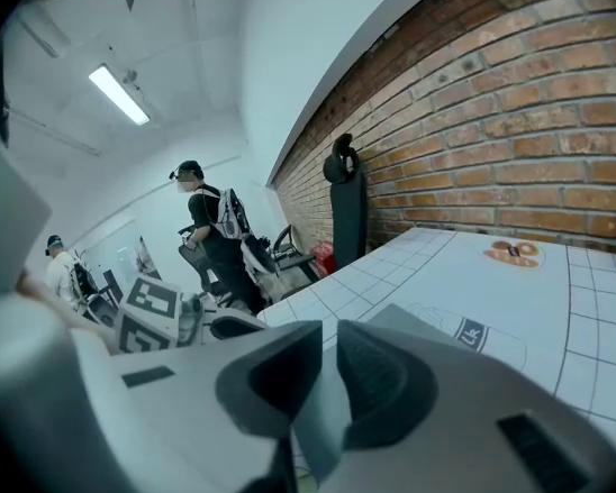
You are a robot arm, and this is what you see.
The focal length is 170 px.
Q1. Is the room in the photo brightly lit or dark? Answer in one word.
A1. Bright

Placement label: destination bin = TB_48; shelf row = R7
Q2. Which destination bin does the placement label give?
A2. The destination bin is TB_48.

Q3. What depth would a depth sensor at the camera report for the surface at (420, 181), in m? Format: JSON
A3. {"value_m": 0.489}

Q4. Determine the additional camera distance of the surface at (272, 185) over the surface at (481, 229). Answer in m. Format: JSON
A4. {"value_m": 2.626}

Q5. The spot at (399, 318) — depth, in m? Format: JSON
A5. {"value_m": 0.247}

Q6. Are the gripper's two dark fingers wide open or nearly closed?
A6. The fingers are nearly closed, with only a narrow gap between them.

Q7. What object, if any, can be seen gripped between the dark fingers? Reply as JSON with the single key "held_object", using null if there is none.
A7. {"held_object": null}

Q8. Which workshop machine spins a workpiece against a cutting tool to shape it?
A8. A lathe

